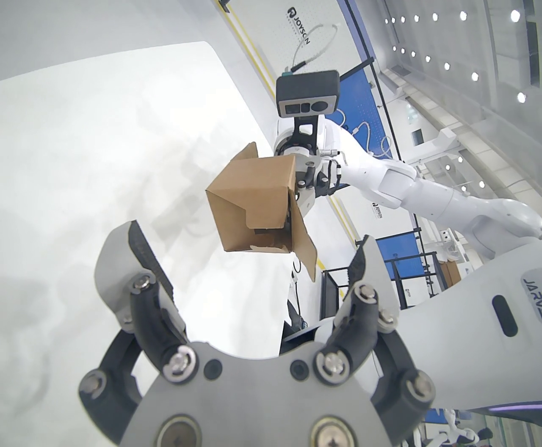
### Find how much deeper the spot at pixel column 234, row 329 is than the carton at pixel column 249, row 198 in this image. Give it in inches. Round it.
7 inches

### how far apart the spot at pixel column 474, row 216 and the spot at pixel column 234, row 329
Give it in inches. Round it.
22 inches

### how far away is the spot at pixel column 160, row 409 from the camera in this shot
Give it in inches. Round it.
2 inches

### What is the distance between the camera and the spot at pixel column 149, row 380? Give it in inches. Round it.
9 inches

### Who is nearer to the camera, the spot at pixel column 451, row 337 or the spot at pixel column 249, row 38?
the spot at pixel column 451, row 337

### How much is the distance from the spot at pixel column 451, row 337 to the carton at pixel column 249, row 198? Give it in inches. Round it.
18 inches

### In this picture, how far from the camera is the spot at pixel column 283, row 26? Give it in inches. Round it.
86 inches

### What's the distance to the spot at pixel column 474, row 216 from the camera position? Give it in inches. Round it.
17 inches

